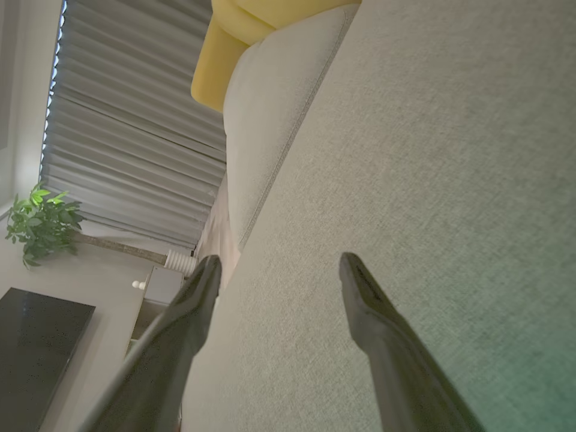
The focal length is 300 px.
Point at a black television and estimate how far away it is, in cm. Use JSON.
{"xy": [6, 354], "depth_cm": 211.6}
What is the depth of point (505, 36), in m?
0.137
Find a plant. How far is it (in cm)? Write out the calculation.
Position in the image: (39, 225)
Edge pixels: (31, 189), (53, 253)
Size in the image = √((53 − 31)² + (253 − 189)²) = 68 px
Physical size ≈ 71.3 cm
Depth = focal length × physical size ÷ size in the image = 300 × 71.3 ÷ 68 = 314.6 cm
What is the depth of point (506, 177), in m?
0.121
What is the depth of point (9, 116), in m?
3.083
